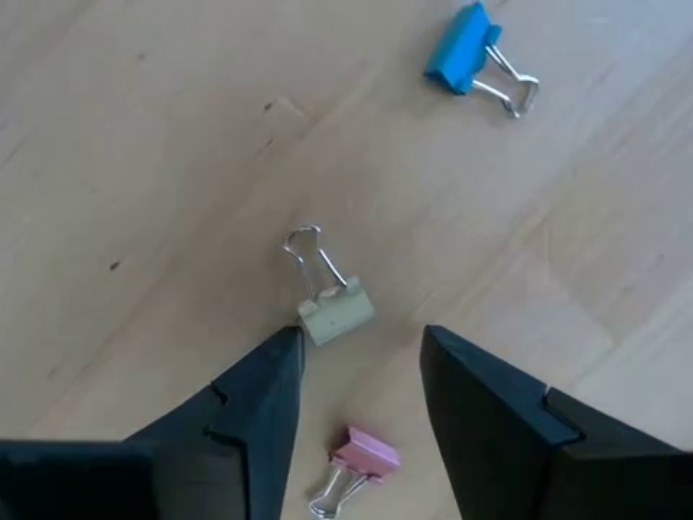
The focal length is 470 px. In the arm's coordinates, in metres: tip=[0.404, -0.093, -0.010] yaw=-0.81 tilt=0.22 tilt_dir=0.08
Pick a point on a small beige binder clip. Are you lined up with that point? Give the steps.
Small beige binder clip: at (334, 306)
Going straight down, the gripper lands at: (346, 343)
Error right in the picture ≈ -0.004 m
Error up in the picture ≈ 0.009 m
Picture right, in the arm's axes = (cos(yaw), sin(yaw)) = (cos(-0.81), sin(-0.81)) = (0.689, -0.724)
Picture up, in the arm's axes = (-sin(yaw), cos(yaw)) = (0.724, 0.689)
Move = error right × picture right + error up × picture up = -0.004 × (0.689, -0.724) + 0.009 × (0.724, 0.689) = (0.004, 0.009) m
New position = tip + move = (0.404, -0.093) + (0.004, 0.009) = (0.408, -0.084) m
Distance to move = √(0.004² + 0.009²) = 0.010 m
Lined up (within 0.02 m)? 0.010 < 0.02, so yes
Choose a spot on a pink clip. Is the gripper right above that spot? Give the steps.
Pink clip: at (361, 461)
Going straight down, the gripper lands at: (346, 343)
Error right in the picture ≈ 0.004 m
Error up in the picture ≈ -0.032 m
Picture right, in the arm's axes = (cos(yaw), sin(yaw)) = (cos(-0.81), sin(-0.81)) = (0.689, -0.724)
Picture up, in the arm's axes = (-sin(yaw), cos(yaw)) = (0.724, 0.689)
Move = error right × picture right + error up × picture up = 0.004 × (0.689, -0.724) + (-0.032) × (0.724, 0.689) = (-0.020, -0.025) m
New position = tip + move = (0.404, -0.093) + (-0.020, -0.025) = (0.384, -0.118) m
Distance to move = √((-0.020)² + (-0.025)²) = 0.032 m
Lined up (within 0.02 m)? 0.032 ≥ 0.02, so no
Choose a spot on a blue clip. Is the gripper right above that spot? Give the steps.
Blue clip: at (468, 52)
Going straight down, the gripper lands at: (346, 343)
Error right in the picture ≈ 0.023 m
Error up in the picture ≈ 0.064 m
Picture right, in the arm's axes = (cos(yaw), sin(yaw)) = (cos(-0.81), sin(-0.81)) = (0.689, -0.724)
Picture up, in the arm's axes = (-sin(yaw), cos(yaw)) = (0.724, 0.689)
Move = error right × picture right + error up × picture up = 0.023 × (0.689, -0.724) + 0.064 × (0.724, 0.689) = (0.062, 0.027) m
New position = tip + move = (0.404, -0.093) + (0.062, 0.027) = (0.466, -0.066) m
Distance to move = √(0.062² + 0.027²) = 0.068 m
Lined up (within 0.02 m)? 0.068 ≥ 0.02, so no
